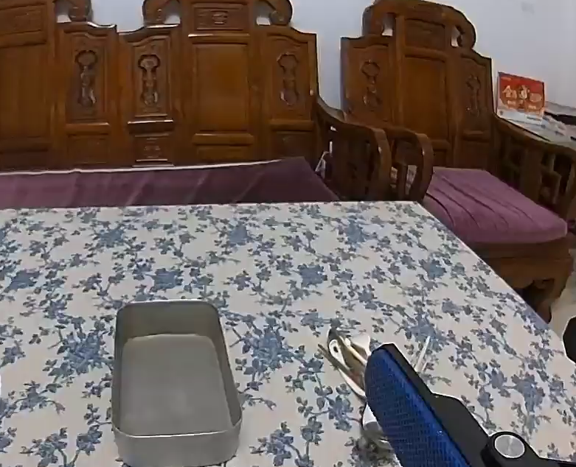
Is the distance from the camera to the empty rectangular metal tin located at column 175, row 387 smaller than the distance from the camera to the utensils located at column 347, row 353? yes
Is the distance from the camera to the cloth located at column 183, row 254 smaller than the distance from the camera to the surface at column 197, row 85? yes
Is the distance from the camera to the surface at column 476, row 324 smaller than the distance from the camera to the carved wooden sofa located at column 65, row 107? yes
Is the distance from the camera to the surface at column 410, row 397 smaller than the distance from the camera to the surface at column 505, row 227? yes
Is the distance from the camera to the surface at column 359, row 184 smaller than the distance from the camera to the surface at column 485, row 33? yes
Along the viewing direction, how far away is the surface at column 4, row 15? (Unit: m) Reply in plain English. Maybe 1.23 m.
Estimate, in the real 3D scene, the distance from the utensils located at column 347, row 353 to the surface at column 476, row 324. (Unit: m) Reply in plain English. Estimated: 0.24 m.
